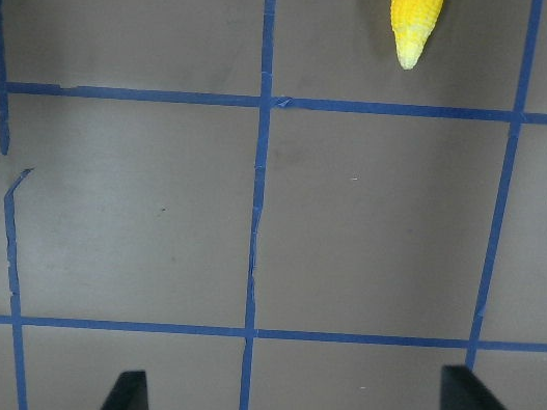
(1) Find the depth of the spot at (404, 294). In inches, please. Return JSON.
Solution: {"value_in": 20}
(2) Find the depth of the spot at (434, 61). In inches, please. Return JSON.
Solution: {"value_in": 17}
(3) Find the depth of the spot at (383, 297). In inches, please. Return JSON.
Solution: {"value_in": 20}
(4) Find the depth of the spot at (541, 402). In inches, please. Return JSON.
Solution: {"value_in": 21}
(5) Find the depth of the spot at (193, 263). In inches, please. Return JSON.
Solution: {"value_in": 19}
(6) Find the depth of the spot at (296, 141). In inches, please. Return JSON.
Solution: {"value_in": 18}
